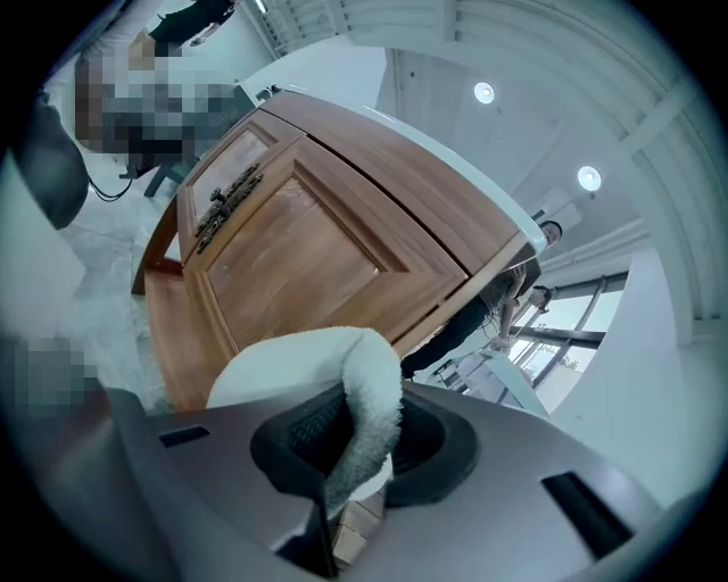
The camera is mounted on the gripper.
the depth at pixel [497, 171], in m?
3.884 meters
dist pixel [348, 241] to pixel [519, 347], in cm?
495.7 centimeters
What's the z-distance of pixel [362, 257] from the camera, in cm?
15.0 centimeters
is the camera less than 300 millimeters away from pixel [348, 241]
yep
